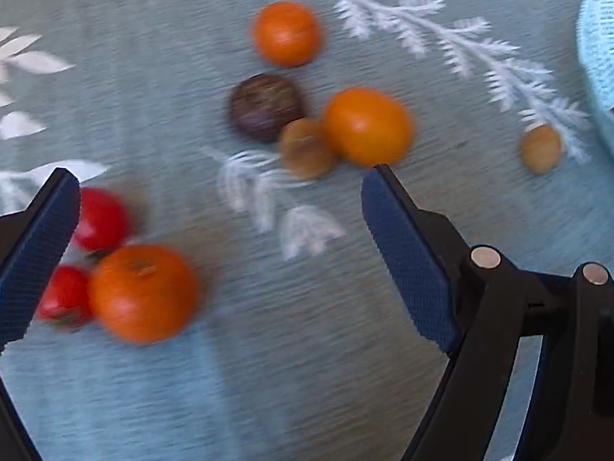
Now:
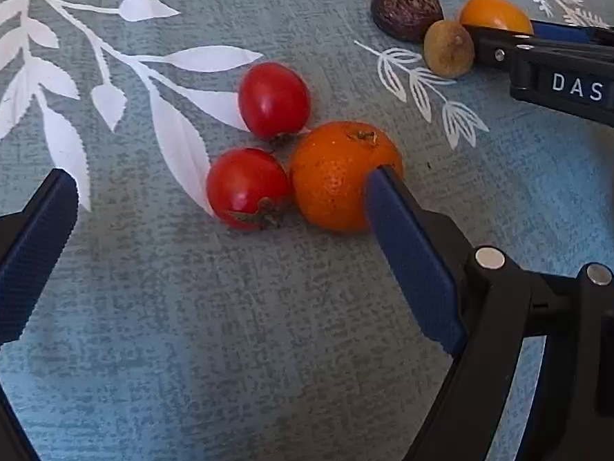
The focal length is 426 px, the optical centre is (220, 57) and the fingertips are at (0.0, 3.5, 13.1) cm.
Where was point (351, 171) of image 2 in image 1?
[126, 296]
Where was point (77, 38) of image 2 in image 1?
out of view
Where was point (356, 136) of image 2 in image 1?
[131, 267]
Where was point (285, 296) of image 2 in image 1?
[89, 386]
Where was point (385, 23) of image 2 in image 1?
[239, 125]
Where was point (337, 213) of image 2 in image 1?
[124, 327]
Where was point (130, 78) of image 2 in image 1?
out of view
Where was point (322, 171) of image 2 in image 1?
[100, 295]
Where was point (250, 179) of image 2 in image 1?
[60, 292]
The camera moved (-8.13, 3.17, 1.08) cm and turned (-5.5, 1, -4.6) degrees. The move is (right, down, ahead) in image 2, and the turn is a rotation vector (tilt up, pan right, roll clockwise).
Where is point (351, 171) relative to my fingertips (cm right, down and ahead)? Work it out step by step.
Same point in image 1: (126, 296)
Lens distortion: too large to triangulate
Depth ~ 12.2 cm
Right of the camera ~ 4.0 cm
Down from the camera ~ 3.5 cm
Offset = (right, down, depth) - fingertips = (4.0, 3.5, 12.2) - (0.0, 3.5, 13.1) = (4.0, 0.0, -0.9) cm
Between the fingers? maybe
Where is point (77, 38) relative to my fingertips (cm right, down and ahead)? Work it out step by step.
Same point in image 1: out of view, so can't triangulate
Depth ~ 19.0 cm
Right of the camera ~ -6.7 cm
Down from the camera ~ -0.9 cm
Offset = (right, down, depth) - fingertips = (-6.7, -0.9, 19.0) - (0.0, 3.5, 13.1) = (-6.7, -4.4, 5.9) cm
Between the fingers? no
